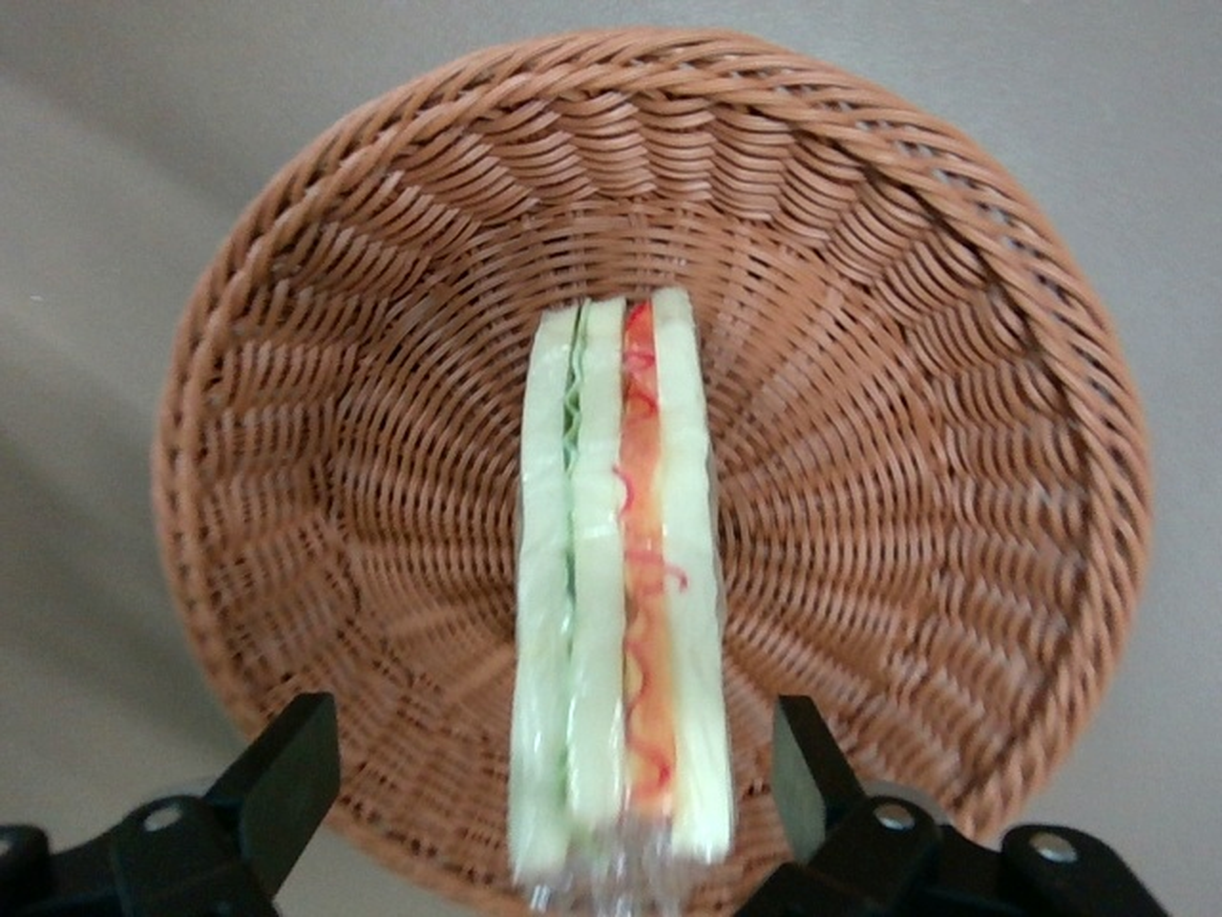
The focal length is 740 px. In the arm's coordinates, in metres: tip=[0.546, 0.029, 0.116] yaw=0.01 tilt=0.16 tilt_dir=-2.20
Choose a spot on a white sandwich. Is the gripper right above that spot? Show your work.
White sandwich: at (621, 595)
Going straight down, the gripper lands at: (564, 692)
Offset right in the image ≈ 0.011 m
Offset up in the image ≈ 0.018 m
Image right, in the arm's axes = (cos(yaw), sin(yaw)) = (cos(0.01), sin(0.01)) = (1.000, 0.010)
Image up, in the arm's axes = (-sin(yaw), cos(yaw)) = (-0.010, 1.000)
Move = offset right * image right + offset up * image up = 0.011 * (1.000, 0.010) + 0.018 * (-0.010, 1.000) = (0.011, 0.018) m
New position = tip + move = (0.546, 0.029) + (0.011, 0.018) = (0.557, 0.047) m
Length of the move = sqrt(0.011^2 + 0.018^2) = 0.021 m
Lined up (within 0.02 m)? 0.021 >= 0.02, so no
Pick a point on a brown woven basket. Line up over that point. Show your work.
Brown woven basket: at (917, 381)
Going straight down, the gripper lands at: (564, 692)
Offset right in the image ≈ 0.100 m
Offset up in the image ≈ 0.054 m
Image right, in the arm's axes = (cos(yaw), sin(yaw)) = (cos(0.01), sin(0.01)) = (1.000, 0.010)
Image up, in the arm's axes = (-sin(yaw), cos(yaw)) = (-0.010, 1.000)
Move = offset right * image right + offset up * image up = 0.100 * (1.000, 0.010) + 0.054 * (-0.010, 1.000) = (0.099, 0.055) m
New position = tip + move = (0.546, 0.029) + (0.099, 0.055) = (0.645, 0.084) m
Length of the move = sqrt(0.099^2 + 0.055^2) = 0.113 m
Lined up before moving (within 0.02 m)? 0.113 >= 0.02, so no
